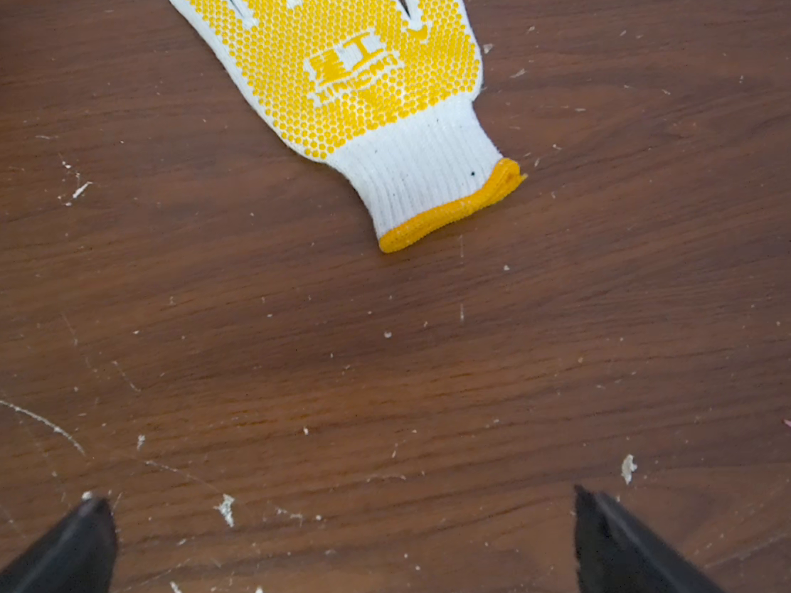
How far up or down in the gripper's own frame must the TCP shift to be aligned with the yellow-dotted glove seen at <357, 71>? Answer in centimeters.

up 5.6 cm

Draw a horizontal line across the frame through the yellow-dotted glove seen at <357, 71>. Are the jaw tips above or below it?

below

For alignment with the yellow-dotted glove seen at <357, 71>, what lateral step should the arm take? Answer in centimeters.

right 1.3 cm

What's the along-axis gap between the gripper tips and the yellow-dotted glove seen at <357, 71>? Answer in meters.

~0.199 m

